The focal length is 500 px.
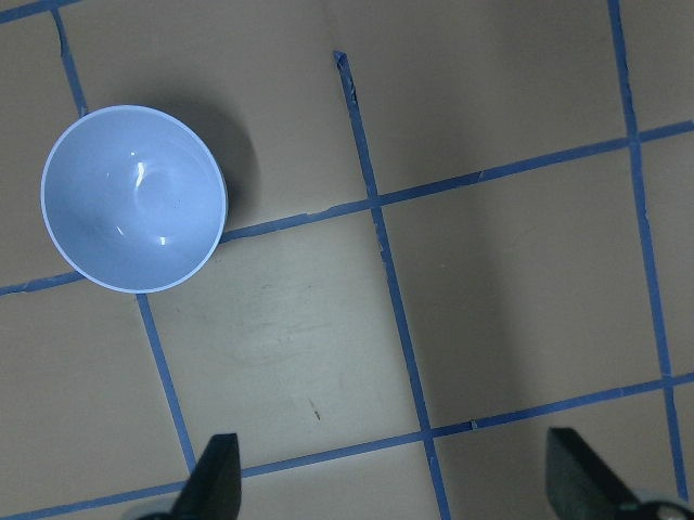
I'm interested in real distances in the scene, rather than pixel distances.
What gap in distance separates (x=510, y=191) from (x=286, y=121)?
0.202 meters

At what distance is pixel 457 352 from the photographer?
1.510 feet

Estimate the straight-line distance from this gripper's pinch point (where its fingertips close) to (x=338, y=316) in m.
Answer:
0.297

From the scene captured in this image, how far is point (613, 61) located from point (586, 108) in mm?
43

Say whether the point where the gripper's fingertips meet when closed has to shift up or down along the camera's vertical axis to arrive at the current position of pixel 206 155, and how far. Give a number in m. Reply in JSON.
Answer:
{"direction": "up", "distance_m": 0.139}

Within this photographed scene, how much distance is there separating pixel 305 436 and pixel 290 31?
0.363m

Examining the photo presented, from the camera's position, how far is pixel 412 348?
0.460 metres

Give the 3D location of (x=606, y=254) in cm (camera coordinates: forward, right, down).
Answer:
(44.2, 22.5, -0.4)

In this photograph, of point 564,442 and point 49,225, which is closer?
point 564,442

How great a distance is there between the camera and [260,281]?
45.3 centimetres

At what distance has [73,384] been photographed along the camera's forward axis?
475 millimetres

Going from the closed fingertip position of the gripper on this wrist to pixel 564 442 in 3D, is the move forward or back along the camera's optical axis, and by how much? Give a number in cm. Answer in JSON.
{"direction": "back", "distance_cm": 2.6}

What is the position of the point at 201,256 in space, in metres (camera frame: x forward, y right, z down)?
(0.405, -0.122, -0.002)

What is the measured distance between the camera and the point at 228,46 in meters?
0.420

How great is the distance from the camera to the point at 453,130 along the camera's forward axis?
0.427m

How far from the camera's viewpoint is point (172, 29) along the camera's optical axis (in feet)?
1.377

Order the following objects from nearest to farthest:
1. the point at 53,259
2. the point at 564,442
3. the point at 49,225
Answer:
1. the point at 564,442
2. the point at 49,225
3. the point at 53,259

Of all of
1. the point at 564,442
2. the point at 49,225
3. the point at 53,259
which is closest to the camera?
the point at 564,442

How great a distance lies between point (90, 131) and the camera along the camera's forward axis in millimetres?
390

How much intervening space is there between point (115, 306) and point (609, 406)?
1.532ft

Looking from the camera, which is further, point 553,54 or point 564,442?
point 553,54

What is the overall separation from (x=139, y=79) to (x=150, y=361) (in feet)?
0.828

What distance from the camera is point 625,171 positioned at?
0.430 meters

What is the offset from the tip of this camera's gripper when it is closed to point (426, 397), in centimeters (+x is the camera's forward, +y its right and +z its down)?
(30.8, 5.8, 7.1)

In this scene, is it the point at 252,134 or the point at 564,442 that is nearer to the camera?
the point at 564,442

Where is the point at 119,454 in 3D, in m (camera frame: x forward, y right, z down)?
(0.485, -0.225, 0.190)

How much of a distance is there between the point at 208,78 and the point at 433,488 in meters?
0.428
